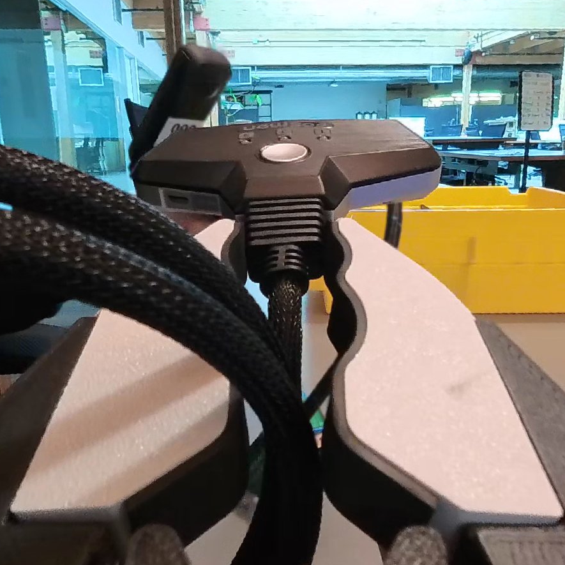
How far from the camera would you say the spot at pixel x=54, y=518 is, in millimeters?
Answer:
64 millimeters
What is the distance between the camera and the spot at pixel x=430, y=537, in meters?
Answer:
0.061 meters
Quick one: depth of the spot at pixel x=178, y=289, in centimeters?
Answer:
7.0 centimeters
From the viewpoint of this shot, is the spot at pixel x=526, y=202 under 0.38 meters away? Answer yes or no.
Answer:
no
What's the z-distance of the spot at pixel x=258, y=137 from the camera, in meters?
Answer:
0.174 meters
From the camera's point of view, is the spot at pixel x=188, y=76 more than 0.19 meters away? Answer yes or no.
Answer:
yes
